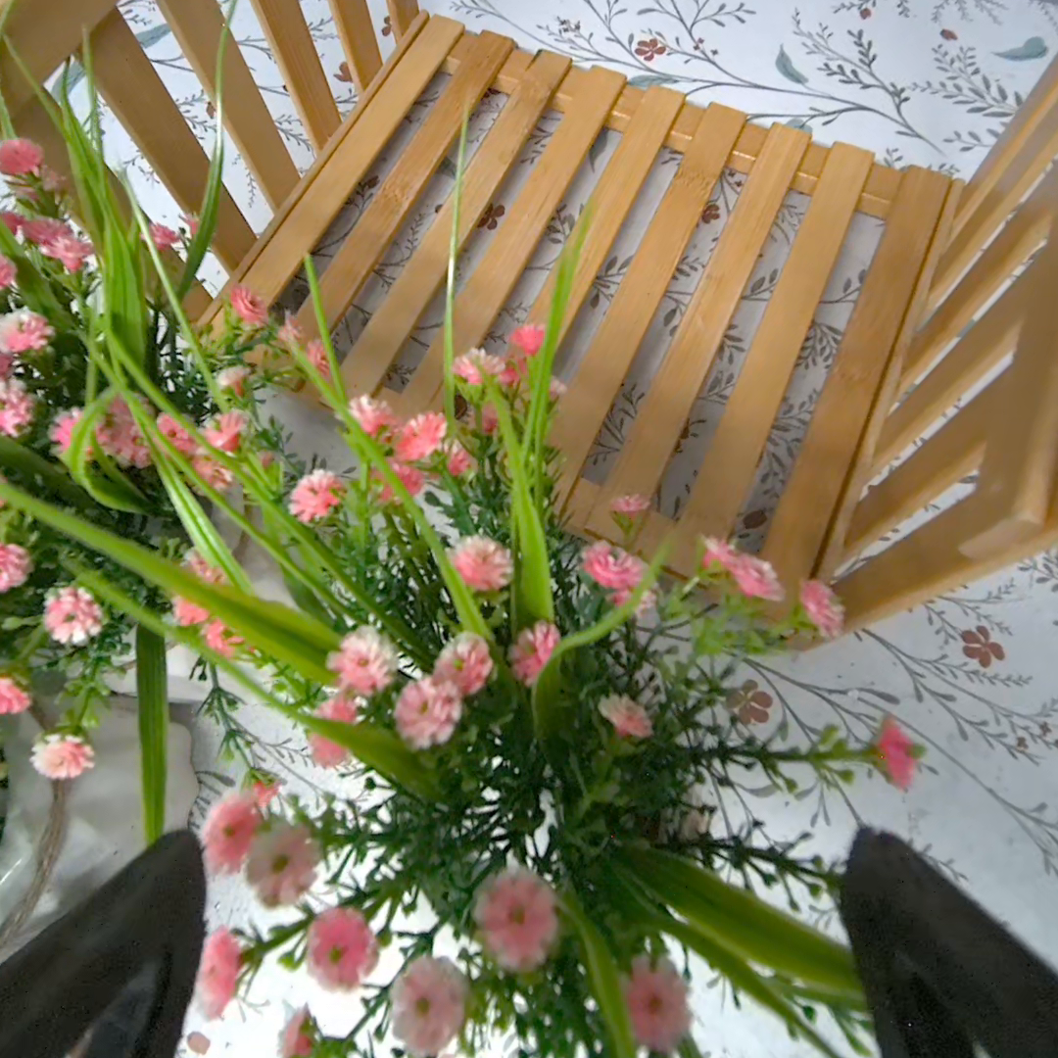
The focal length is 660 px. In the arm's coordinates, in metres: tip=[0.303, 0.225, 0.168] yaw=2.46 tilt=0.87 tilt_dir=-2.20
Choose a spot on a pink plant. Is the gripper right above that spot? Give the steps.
Pink plant: at (345, 951)
Where the gripper would land: (544, 876)
Gap right in the picture ~ -0.028 m
Gap up in the picture ~ -0.010 m
Picture right, in the arm's axes = (cos(yaw), sin(yaw)) = (cos(2.46), sin(2.46)) = (-0.777, 0.630)
Picture up, in the arm's axes = (-sin(yaw), cos(yaw)) = (-0.630, -0.777)
Move = gap right * picture right + gap up * picture up = -0.028 * (-0.777, 0.630) + (-0.010) * (-0.630, -0.777) = (0.028, -0.010) m
New position = tip + move = (0.303, 0.225) + (0.028, -0.010) = (0.331, 0.215) m
Distance to move = sqrt(0.028**2 + (-0.010)**2) = 0.030 m
Lined up (within 0.02 m)? 0.030 >= 0.02, so no
